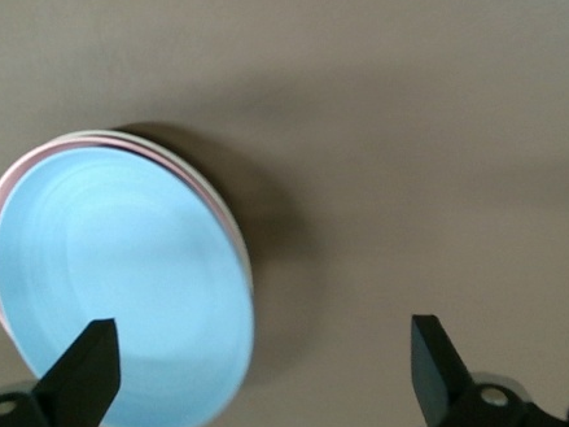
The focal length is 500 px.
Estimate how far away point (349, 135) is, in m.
0.309
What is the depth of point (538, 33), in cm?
27.1
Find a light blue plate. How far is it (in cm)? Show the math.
Position in the image: (104, 235)
Edges: (8, 199), (242, 380)
Apparent span = sqrt((242 - 8)^2 + (380 - 199)^2) = 296 px
Real span: about 18.5 cm
Depth = focal length * real span / apparent span = 500 * 18.5 / 296 = 31.2 cm
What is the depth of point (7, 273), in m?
0.327
